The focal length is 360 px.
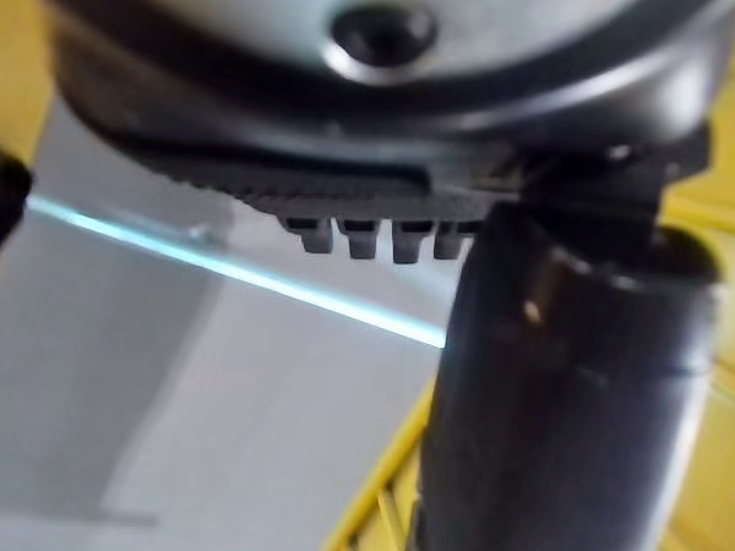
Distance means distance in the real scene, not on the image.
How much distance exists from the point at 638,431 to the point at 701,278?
2.2 centimetres

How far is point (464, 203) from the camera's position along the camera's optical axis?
0.067 m

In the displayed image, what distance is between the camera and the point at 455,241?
11.0cm

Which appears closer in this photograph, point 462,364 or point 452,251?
point 462,364

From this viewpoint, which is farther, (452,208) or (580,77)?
(452,208)

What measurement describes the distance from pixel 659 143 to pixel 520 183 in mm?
20

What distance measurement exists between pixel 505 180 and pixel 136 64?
51 mm

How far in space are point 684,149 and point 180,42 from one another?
6.9 cm

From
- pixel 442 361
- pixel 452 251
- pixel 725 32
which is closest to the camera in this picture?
pixel 725 32

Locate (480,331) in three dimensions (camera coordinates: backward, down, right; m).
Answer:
(-0.059, 0.009, 0.019)

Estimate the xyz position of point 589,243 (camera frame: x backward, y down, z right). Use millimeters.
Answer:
(-49, -4, 30)

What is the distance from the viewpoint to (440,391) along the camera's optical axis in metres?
0.069

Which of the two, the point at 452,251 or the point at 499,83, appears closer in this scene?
the point at 499,83

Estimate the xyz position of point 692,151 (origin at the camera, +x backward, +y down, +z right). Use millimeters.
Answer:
(-52, -18, 48)

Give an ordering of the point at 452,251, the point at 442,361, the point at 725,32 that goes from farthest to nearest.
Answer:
the point at 452,251 > the point at 442,361 > the point at 725,32

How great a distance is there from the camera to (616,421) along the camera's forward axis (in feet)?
0.154

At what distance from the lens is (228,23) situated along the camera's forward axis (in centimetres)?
4.3

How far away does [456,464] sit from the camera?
6.2 cm

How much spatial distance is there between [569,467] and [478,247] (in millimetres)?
36

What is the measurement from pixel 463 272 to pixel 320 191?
0.029 meters

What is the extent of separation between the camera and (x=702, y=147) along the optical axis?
0.052 meters

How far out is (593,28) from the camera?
1.64 inches

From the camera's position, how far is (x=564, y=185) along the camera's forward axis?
0.174 feet
